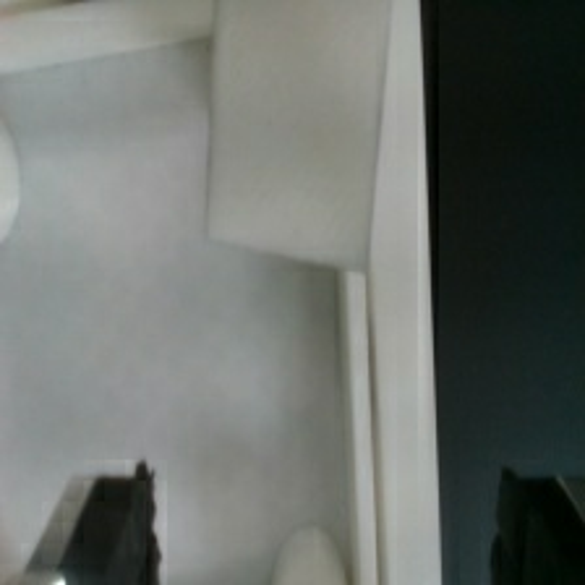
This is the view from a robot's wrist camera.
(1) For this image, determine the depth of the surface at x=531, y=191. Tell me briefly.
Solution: Looking through the camera, the surface at x=531, y=191 is about 173 millimeters away.
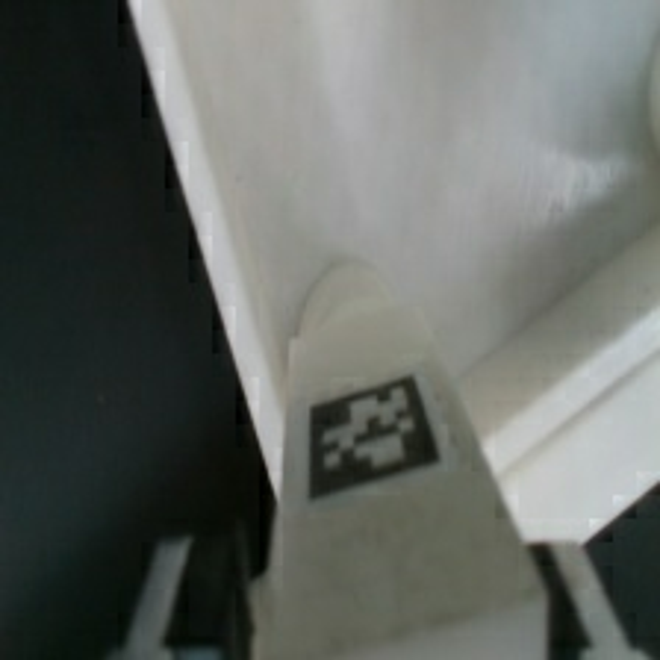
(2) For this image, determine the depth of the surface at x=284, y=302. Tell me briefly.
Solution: Looking through the camera, the surface at x=284, y=302 is about 139 millimeters away.
